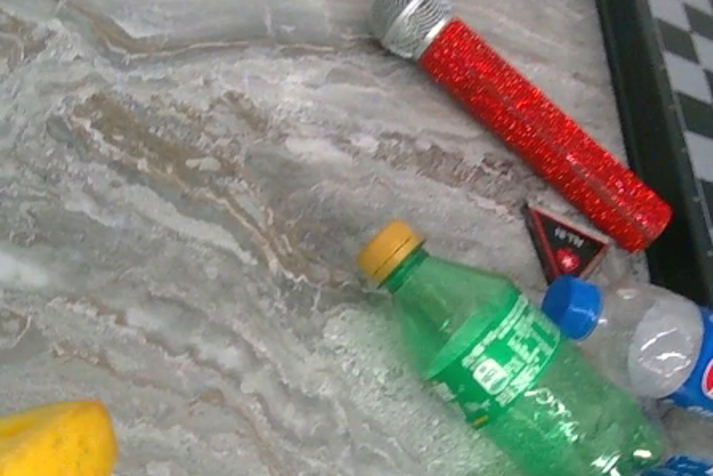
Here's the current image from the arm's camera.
Which edge of the image, left or right, is the gripper closer to than the blue-capped bottle at (680, 353) is?
=> left
Moving sideways, through which edge could the green bottle at (527, 372) leave the frame after the shorter trip: left or right?
=> right
On a slide of this picture viewed from its printed side, which way from the green bottle at (527, 372) is the blue-capped bottle at (680, 353), left or right?
=> right
